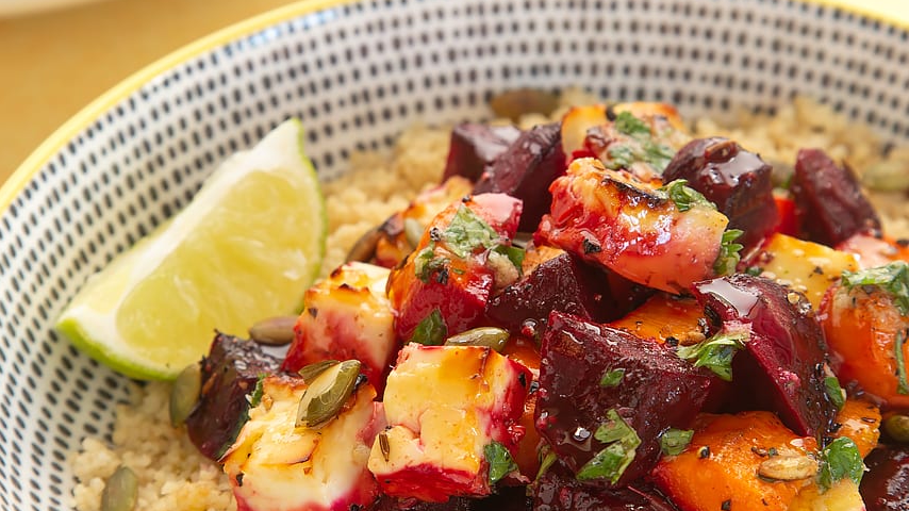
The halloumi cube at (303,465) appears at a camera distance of 37cm.
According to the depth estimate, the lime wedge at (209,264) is 42cm from the camera.
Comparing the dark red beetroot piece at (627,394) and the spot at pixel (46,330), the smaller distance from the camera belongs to the dark red beetroot piece at (627,394).
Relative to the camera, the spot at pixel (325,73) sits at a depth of 45cm.
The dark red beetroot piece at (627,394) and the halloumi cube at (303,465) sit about 5cm from each other.
